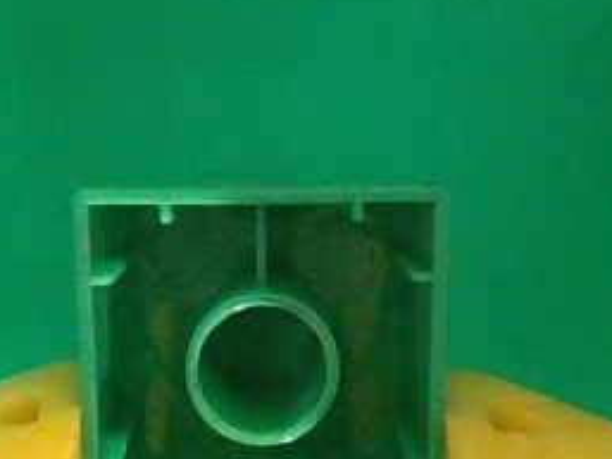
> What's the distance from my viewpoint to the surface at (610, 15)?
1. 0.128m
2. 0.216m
1
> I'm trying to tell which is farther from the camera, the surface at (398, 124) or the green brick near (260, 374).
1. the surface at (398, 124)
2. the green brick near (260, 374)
1
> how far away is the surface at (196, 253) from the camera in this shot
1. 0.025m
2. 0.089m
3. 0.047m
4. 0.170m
2
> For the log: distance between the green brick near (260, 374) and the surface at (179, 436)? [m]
0.010m
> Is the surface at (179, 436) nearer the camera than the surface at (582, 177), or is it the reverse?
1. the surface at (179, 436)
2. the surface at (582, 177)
1
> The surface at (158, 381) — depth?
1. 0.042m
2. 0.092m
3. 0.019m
2
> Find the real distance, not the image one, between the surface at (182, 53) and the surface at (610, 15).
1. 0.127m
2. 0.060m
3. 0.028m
2
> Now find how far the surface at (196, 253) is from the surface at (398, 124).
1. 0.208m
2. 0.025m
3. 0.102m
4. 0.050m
4
